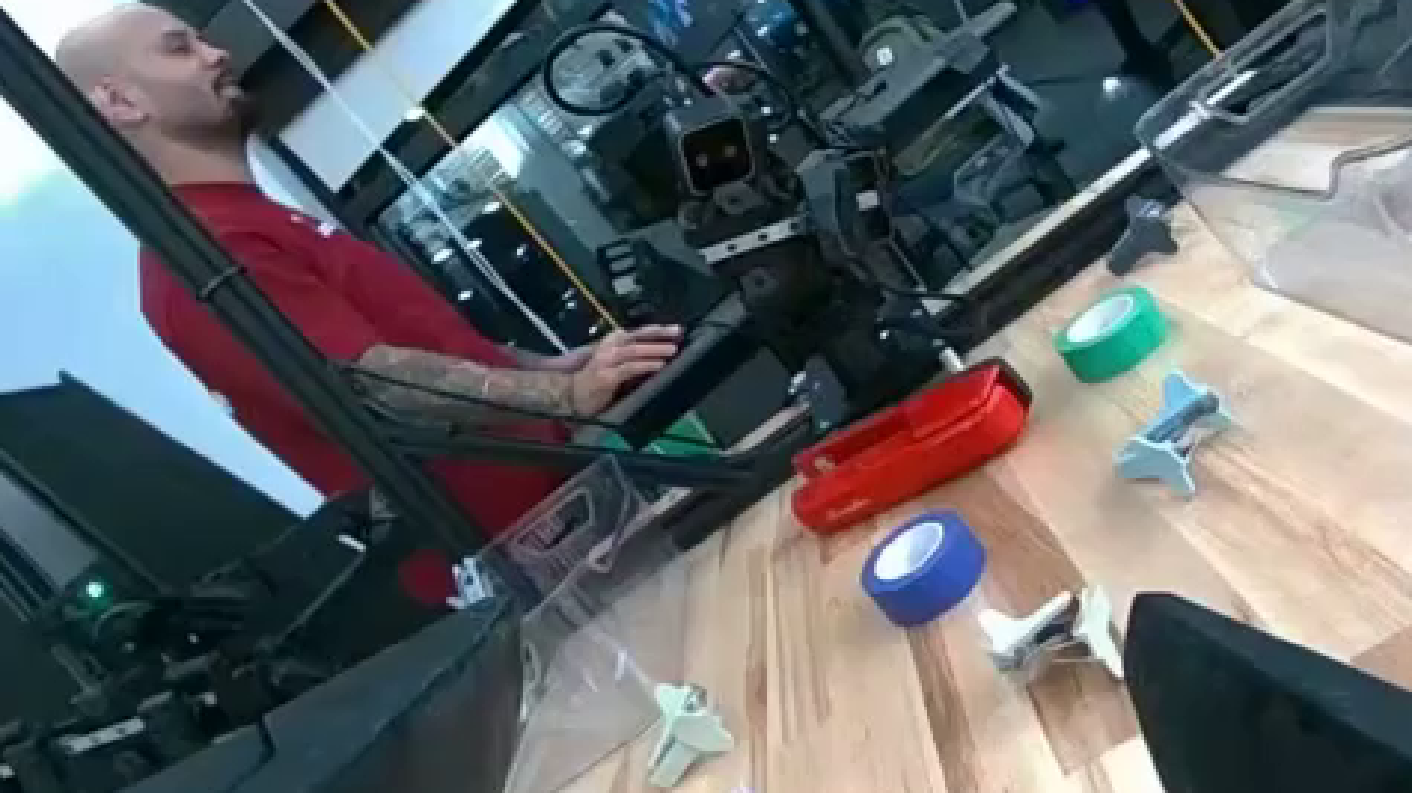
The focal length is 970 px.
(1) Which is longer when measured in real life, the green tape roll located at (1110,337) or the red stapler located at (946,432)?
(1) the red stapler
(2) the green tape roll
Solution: 1
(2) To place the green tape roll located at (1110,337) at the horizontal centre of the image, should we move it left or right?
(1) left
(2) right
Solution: 1
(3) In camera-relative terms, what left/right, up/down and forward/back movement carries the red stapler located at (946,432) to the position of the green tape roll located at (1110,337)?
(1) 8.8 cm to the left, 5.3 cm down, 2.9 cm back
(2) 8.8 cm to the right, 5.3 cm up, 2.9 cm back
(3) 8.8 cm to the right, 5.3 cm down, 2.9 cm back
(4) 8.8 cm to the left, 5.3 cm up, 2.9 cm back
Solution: 2
